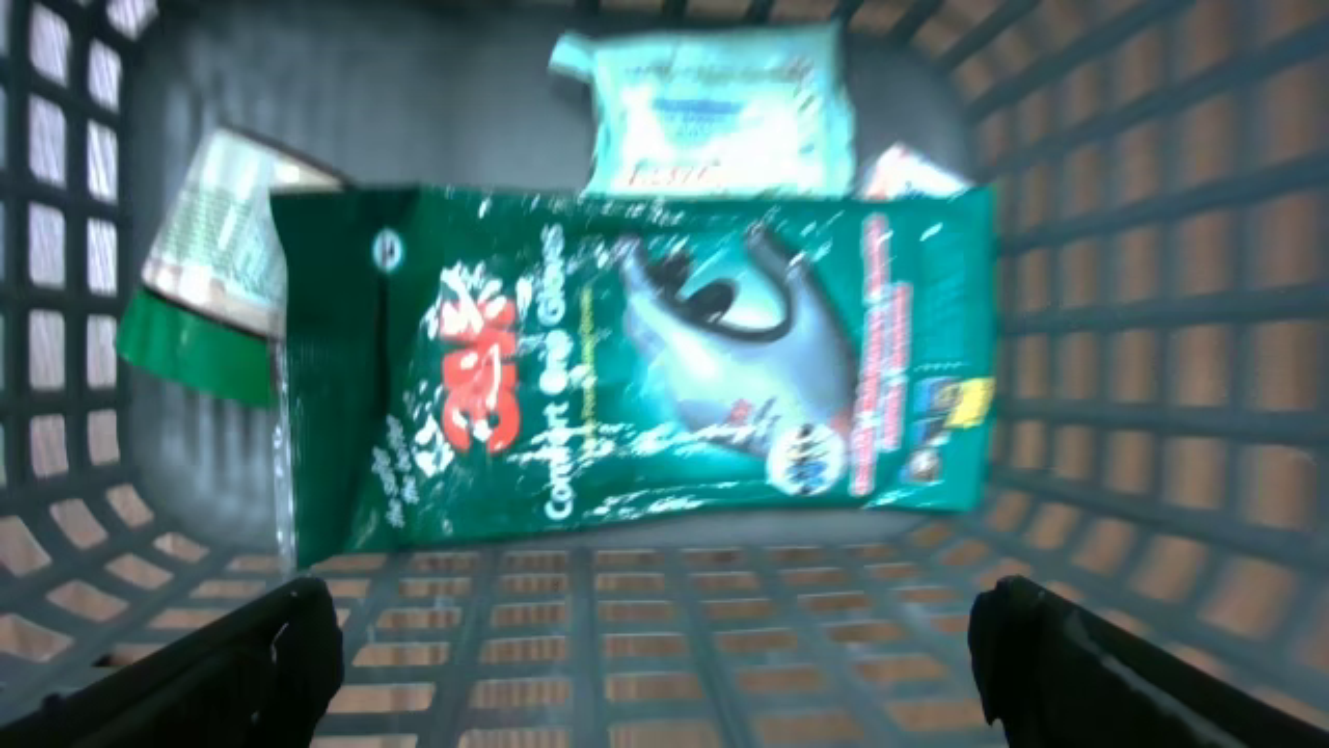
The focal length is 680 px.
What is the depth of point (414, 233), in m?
0.249
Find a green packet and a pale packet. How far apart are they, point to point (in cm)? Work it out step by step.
Green packet: at (646, 375), depth ≈ 26.8 cm
Pale packet: at (715, 104), depth ≈ 27.6 cm
Offset in the image plane ≈ 11.4 cm
Depth offset = 27.6 - 26.8 = 0.8 cm
Total distance = √(offset in the image plane² + depth offset²) = √(11.4² + 0.8²) = 11.4 cm
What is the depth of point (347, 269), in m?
0.235
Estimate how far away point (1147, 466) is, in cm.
22.2
